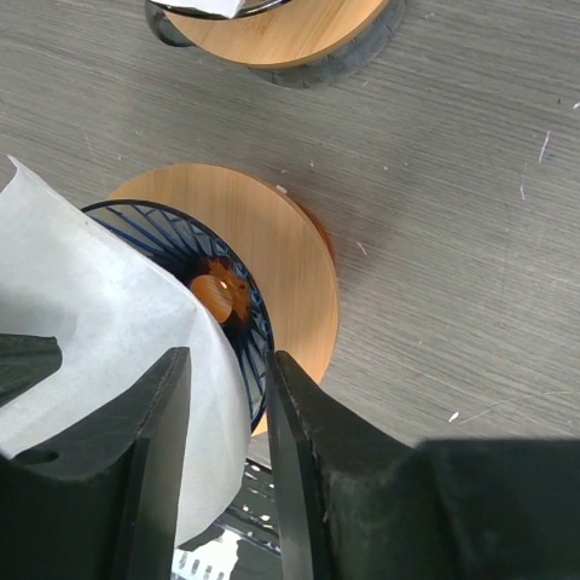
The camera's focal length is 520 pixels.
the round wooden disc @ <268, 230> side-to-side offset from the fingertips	Right 16 mm.
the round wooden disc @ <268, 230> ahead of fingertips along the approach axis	67 mm.
